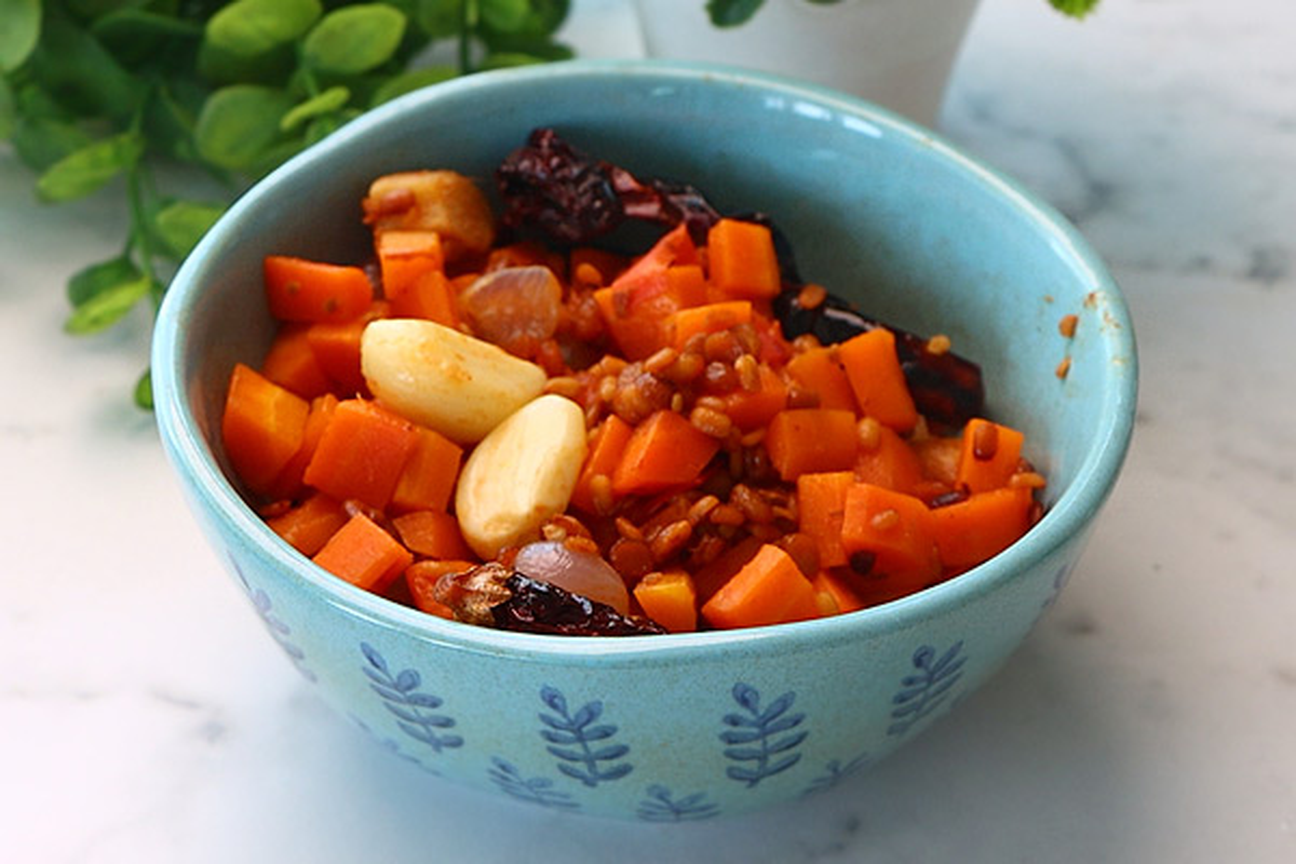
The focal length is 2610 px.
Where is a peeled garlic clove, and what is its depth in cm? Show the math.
Position in the image: (446, 376)
Edges: (361, 351), (530, 400)
Apparent span = sqrt((530 - 361)^2 + (400 - 351)^2) = 176 px
Physical span ≈ 2.6 cm
Depth = focal length * physical span / apparent span = 2610 * 2.6 / 176 = 38.6 cm
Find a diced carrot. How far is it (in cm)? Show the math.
Position in the image: (260, 426)
Edges: (258, 372), (264, 493)
Apparent span = sqrt((264 - 258)^2 + (493 - 372)^2) = 121 px
Physical span ≈ 1.8 cm
Depth = focal length * physical span / apparent span = 2610 * 1.8 / 121 = 38.8 cm
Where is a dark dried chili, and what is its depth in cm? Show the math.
Position in the image: (625, 197)
Edges: (513, 154), (983, 396)
Apparent span = sqrt((983 - 513)^2 + (396 - 154)^2) = 529 px
Physical span ≈ 8.6 cm
Depth = focal length * physical span / apparent span = 2610 * 8.6 / 529 = 42.4 cm
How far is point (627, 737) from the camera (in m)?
0.345
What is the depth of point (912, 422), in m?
0.411
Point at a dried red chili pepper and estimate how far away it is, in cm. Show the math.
Position in the image: (530, 605)
Edges: (437, 586), (664, 631)
Apparent span = sqrt((664 - 437)^2 + (631 - 586)^2) = 231 px
Physical span ≈ 3.1 cm
Depth = focal length * physical span / apparent span = 2610 * 3.1 / 231 = 35.0 cm
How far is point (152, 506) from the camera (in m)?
0.433
